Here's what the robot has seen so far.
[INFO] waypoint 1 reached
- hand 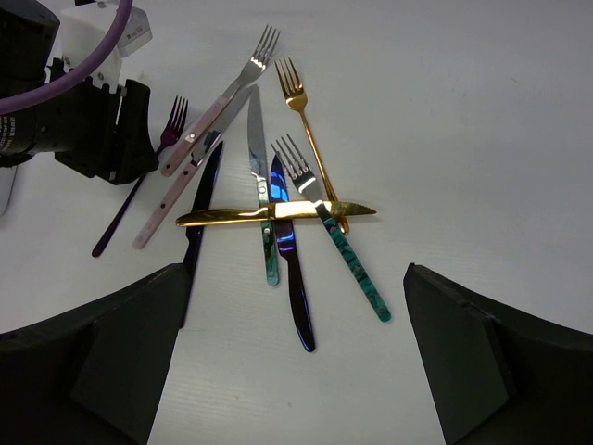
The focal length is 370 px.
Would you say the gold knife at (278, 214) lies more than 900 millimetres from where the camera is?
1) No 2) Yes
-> 1)
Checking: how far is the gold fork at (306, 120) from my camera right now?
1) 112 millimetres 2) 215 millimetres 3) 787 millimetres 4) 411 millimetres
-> 4)
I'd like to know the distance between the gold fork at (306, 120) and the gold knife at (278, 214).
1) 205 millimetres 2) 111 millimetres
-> 2)
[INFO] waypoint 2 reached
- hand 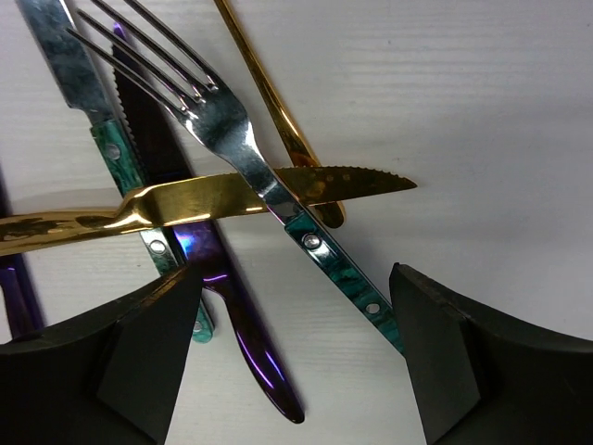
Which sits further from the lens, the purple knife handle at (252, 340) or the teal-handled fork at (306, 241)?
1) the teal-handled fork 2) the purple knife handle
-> 2)
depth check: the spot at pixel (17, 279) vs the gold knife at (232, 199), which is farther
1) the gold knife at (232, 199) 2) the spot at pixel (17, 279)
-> 2)
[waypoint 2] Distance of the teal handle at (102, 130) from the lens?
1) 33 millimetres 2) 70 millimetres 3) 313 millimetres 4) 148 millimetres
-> 4)
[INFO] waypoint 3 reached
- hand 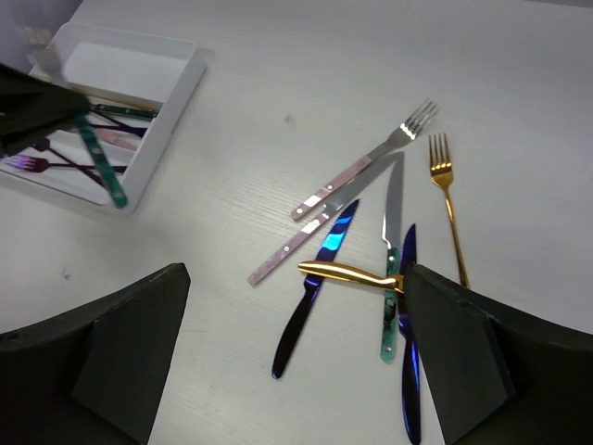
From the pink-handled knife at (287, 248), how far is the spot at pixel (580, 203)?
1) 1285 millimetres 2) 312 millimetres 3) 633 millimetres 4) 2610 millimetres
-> 2)
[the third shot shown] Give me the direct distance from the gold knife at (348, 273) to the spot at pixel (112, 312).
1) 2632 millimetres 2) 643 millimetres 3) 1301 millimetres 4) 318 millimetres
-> 4)
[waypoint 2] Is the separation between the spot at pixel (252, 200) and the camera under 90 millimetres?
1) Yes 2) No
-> 2)
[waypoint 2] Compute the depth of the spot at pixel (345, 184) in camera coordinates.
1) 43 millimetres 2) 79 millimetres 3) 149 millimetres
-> 3)
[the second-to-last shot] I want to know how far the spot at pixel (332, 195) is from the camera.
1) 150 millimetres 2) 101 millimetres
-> 1)
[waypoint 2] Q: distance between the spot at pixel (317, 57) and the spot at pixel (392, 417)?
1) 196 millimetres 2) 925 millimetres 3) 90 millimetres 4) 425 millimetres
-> 1)
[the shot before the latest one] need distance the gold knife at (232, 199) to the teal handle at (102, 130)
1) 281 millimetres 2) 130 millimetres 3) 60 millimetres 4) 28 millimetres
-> 3)
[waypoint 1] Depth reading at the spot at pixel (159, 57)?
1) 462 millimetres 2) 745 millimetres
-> 1)
